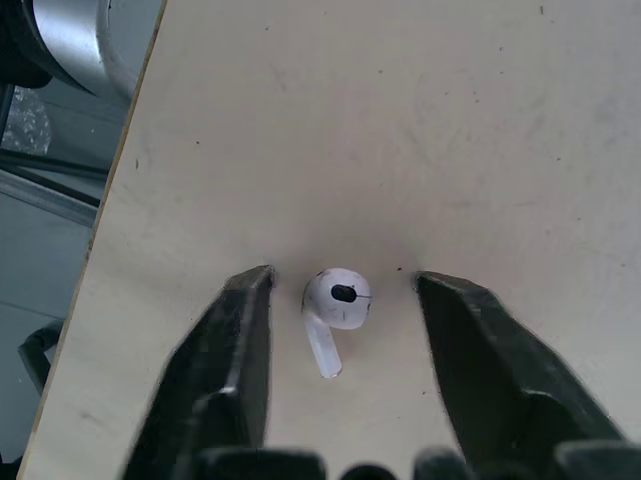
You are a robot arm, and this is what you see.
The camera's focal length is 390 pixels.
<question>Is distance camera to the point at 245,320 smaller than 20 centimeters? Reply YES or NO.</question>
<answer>YES</answer>
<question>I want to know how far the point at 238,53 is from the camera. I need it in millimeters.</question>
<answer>88 millimeters</answer>
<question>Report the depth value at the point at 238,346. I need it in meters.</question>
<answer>0.066 meters</answer>
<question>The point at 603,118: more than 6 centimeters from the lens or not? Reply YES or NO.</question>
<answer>YES</answer>
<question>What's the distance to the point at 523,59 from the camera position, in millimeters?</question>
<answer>86 millimeters</answer>
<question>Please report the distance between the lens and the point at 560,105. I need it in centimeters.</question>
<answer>8.8 centimeters</answer>
